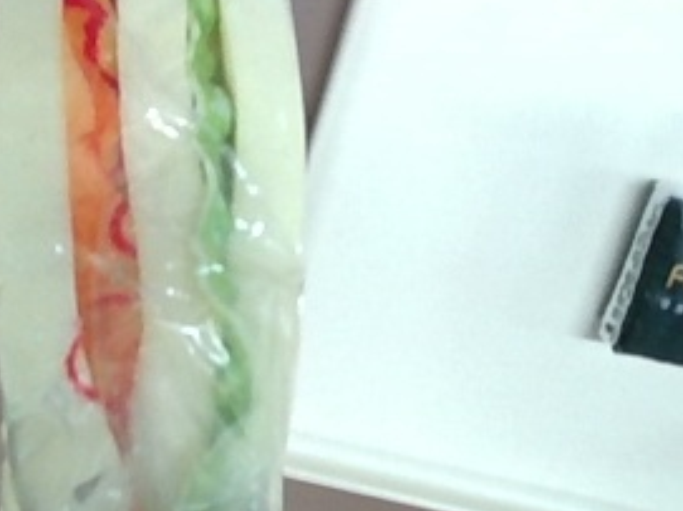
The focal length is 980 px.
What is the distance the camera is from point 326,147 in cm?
41.1

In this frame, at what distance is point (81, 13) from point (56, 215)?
2.7 centimetres

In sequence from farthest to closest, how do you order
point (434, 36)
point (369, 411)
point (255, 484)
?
point (369, 411) > point (434, 36) > point (255, 484)

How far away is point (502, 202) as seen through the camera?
16.83 inches

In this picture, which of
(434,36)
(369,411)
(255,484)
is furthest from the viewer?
(369,411)

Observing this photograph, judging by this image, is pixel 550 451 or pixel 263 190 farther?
pixel 550 451

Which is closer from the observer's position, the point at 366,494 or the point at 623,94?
the point at 623,94

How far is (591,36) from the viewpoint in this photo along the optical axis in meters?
0.41

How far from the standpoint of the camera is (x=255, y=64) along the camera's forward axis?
0.410ft

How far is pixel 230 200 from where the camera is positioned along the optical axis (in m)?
0.12

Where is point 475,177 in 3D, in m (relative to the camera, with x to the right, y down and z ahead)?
(0.057, -0.034, 0.422)

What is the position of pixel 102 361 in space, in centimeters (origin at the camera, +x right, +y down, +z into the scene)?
(-2.8, 1.2, 11.6)

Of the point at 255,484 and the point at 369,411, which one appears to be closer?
the point at 255,484

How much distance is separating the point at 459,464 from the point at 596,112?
176 mm

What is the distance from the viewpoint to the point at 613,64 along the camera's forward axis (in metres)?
0.41

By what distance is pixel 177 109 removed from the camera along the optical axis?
121mm

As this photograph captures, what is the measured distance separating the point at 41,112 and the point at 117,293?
0.02 meters

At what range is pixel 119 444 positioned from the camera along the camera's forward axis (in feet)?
0.38

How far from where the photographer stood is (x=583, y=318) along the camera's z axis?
1.479 ft

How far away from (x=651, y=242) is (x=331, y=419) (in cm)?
16.2

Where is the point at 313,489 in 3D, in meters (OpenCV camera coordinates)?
(-0.014, 0.110, 0.469)
